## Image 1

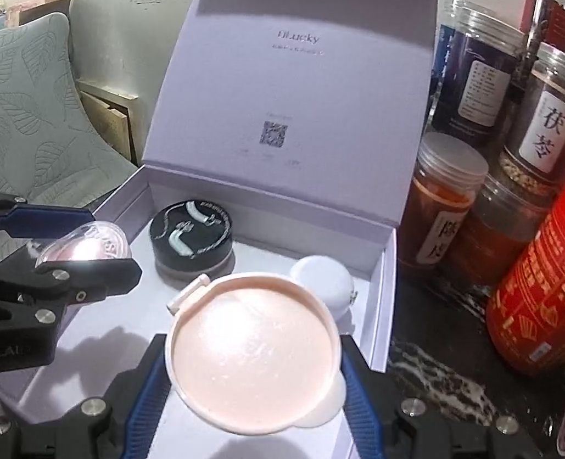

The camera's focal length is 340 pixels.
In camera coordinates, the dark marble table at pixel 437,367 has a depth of 226 mm.
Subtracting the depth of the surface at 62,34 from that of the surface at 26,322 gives -549 mm.
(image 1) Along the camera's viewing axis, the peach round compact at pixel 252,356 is 103 mm out.
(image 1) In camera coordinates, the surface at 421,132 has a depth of 238 mm.
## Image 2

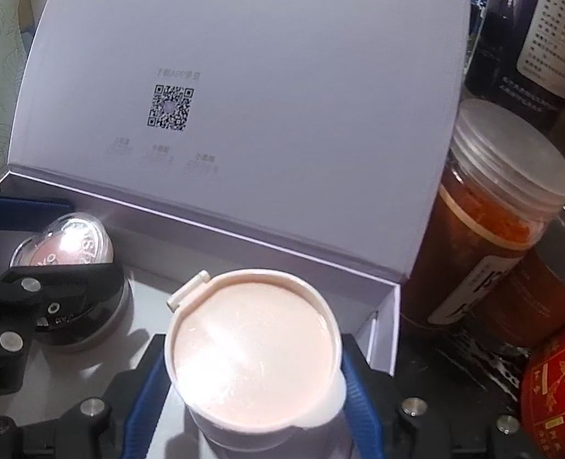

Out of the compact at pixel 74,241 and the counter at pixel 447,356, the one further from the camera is the counter.
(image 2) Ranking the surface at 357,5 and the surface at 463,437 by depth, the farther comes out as the surface at 357,5.
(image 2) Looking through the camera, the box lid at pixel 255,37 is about 117 mm away.
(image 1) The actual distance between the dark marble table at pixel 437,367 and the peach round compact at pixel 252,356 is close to 190 mm.
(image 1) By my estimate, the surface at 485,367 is 227 mm from the camera.
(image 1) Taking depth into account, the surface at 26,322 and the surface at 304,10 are 291 mm apart.
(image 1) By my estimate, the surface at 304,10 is 246 mm from the camera.
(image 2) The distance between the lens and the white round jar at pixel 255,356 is 102 mm.
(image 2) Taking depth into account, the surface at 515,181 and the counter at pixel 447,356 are 114 mm apart.
